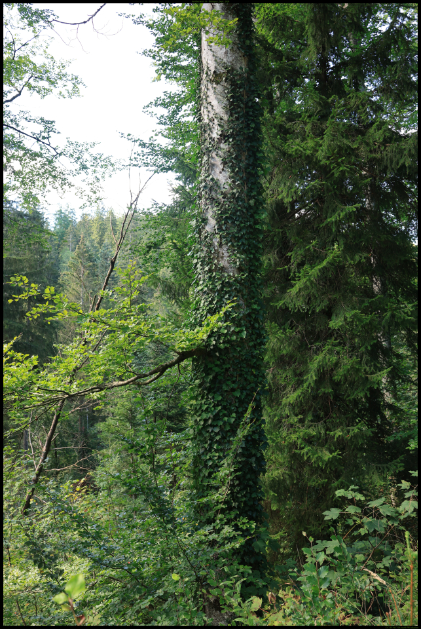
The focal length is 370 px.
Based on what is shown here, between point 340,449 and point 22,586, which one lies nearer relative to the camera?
point 22,586

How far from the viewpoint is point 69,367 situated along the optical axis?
13.1 feet

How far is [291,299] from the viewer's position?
6.20 metres

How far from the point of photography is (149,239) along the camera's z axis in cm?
998

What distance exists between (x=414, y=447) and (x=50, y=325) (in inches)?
547

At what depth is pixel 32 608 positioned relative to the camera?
3.99 metres

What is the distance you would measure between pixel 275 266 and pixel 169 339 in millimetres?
3418

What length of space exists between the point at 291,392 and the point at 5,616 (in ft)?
14.9

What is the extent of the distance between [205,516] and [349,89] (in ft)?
22.5

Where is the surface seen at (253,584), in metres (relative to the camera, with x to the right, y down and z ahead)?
(0.46, 2.90, 4.00)

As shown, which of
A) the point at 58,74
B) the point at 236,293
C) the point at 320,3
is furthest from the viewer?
the point at 58,74

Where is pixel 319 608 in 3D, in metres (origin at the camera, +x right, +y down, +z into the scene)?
(0.62, 1.67, 2.12)

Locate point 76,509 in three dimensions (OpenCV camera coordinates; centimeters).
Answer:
(-136, 198, 377)

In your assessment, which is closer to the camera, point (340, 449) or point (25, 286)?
point (25, 286)

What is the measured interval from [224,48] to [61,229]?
42.1m

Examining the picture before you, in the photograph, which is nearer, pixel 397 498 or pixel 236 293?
pixel 236 293

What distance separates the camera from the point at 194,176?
10.5m

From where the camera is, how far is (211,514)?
3.89 meters

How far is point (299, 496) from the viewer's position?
6.07 m

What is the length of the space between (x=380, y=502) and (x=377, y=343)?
366 centimetres

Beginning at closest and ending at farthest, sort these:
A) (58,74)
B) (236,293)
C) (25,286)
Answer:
(25,286), (236,293), (58,74)

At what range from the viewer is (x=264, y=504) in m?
6.71

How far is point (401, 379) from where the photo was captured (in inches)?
228
